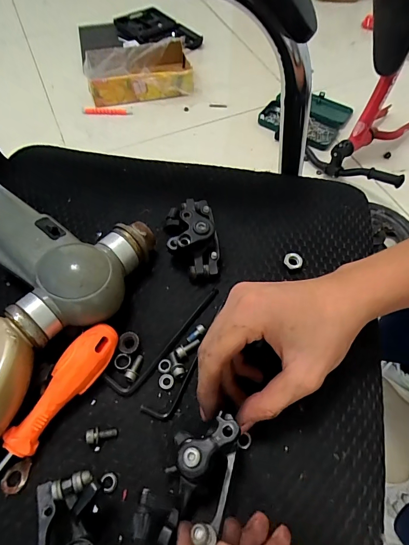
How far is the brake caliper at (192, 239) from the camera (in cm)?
32.0
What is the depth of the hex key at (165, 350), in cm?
29.0
